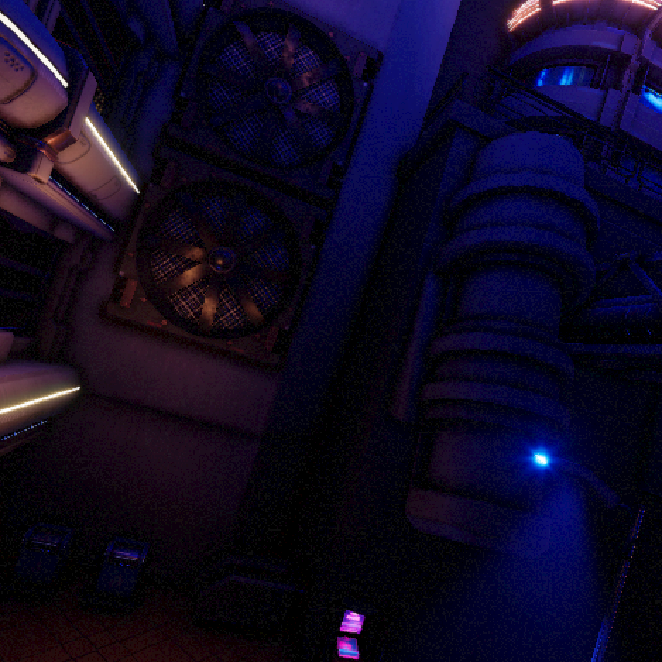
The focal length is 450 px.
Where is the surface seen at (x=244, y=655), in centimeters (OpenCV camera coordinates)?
(-182, 693, 939)

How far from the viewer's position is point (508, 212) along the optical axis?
29.6 feet

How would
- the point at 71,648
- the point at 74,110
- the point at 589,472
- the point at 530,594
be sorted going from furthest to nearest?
the point at 530,594 > the point at 71,648 > the point at 74,110 > the point at 589,472

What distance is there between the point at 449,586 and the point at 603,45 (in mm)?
20219

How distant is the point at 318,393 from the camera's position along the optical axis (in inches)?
539

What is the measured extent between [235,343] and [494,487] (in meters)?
6.47

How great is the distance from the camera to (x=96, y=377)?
11.1 metres

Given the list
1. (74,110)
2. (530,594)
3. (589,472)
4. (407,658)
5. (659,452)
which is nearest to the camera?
(589,472)

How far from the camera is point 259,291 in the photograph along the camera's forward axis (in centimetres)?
1133

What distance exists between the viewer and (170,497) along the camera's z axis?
1130 cm

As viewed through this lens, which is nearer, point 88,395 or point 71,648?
point 71,648

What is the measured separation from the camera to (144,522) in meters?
11.2

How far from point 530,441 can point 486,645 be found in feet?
17.7

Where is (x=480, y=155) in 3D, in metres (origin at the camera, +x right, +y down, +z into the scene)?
(3.50, -4.04, 10.53)

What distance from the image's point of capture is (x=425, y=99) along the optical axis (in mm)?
15250

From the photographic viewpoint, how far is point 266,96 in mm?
11084

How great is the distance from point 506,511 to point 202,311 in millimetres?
7799

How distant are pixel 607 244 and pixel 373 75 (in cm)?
765

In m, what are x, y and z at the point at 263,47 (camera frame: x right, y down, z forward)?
(-1.60, -6.87, 11.48)

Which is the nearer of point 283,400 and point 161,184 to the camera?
point 161,184

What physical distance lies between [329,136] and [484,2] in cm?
1545

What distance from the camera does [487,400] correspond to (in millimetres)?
7692

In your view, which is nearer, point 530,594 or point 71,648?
point 71,648
